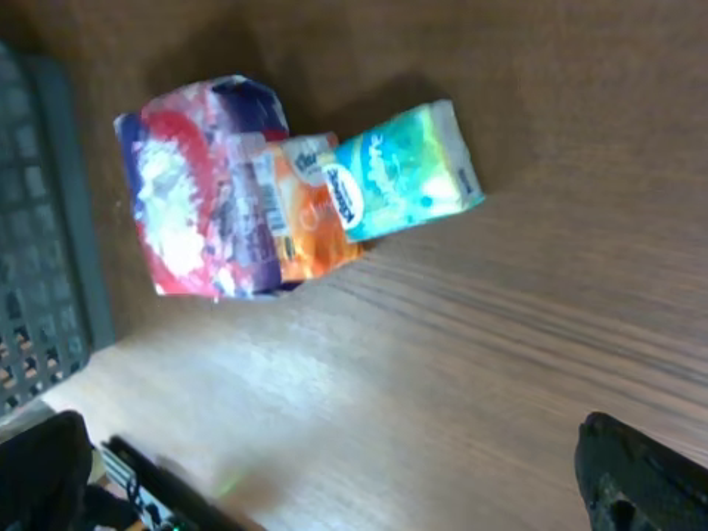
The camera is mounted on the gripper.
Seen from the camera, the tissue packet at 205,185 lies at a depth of 28.1 centimetres.
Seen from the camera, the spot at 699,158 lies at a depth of 19.0 centimetres.
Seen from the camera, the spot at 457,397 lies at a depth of 29.0 centimetres.
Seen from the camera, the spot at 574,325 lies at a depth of 23.7 centimetres.
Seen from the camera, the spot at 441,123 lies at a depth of 22.4 centimetres.
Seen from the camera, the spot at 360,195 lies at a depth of 25.1 centimetres.
